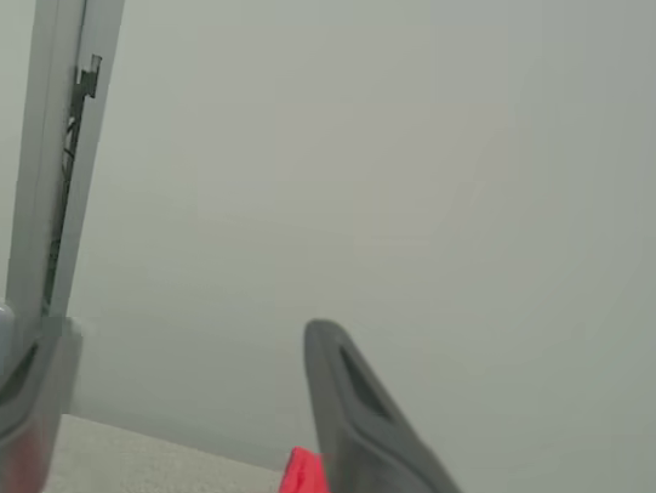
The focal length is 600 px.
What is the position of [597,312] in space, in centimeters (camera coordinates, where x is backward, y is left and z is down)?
(-60.1, -24.0, 6.2)

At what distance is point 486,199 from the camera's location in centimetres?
55.0

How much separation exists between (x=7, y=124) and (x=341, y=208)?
302 mm

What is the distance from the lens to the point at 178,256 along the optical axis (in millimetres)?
552

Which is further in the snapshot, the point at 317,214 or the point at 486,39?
the point at 317,214

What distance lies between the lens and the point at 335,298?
0.581m

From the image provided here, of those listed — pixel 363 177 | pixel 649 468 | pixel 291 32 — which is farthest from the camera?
pixel 649 468

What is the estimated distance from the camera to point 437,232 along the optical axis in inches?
22.03

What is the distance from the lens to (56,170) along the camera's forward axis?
1.687ft

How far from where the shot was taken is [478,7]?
1.599 ft

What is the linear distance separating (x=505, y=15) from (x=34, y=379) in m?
0.483

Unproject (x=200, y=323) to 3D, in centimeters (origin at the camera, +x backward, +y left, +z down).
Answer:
(-58.4, 12.7, 7.6)

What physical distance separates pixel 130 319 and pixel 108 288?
0.041m

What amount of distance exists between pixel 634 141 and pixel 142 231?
0.414 metres

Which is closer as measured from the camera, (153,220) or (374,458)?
(374,458)

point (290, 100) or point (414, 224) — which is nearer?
point (290, 100)

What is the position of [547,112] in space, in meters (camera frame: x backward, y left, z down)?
(-0.523, -0.167, -0.104)

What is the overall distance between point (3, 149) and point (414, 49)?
13.96 inches

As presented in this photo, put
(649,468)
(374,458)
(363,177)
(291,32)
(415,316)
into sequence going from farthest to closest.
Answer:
1. (649,468)
2. (415,316)
3. (363,177)
4. (291,32)
5. (374,458)

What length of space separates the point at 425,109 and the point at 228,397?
341 mm

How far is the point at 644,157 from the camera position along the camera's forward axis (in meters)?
0.542

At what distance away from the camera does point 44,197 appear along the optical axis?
52.0cm

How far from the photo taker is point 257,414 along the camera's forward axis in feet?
2.079
